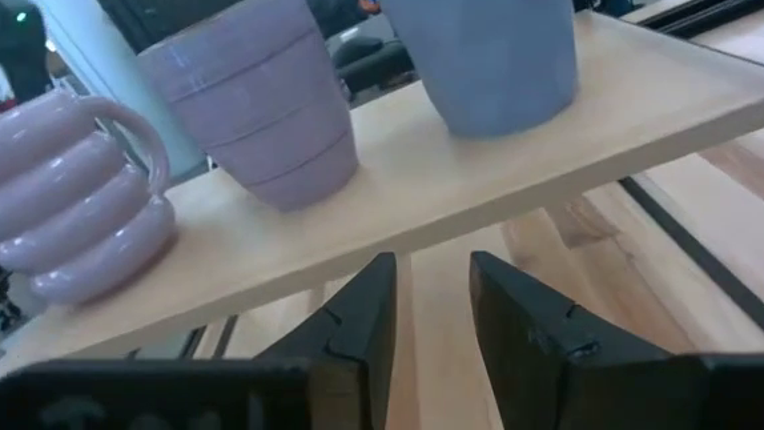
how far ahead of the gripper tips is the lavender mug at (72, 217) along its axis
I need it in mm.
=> It's 116 millimeters.
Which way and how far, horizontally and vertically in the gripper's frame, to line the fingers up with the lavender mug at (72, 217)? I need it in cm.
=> Shift 18 centimeters to the left and 4 centimeters down.
